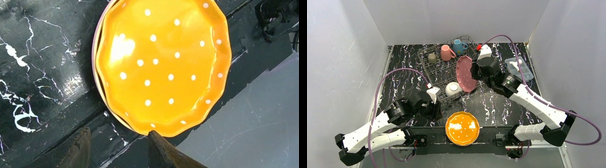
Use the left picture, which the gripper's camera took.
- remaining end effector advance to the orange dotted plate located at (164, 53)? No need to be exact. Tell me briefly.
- Still 16 centimetres.
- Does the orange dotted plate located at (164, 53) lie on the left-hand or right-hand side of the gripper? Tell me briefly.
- Right.
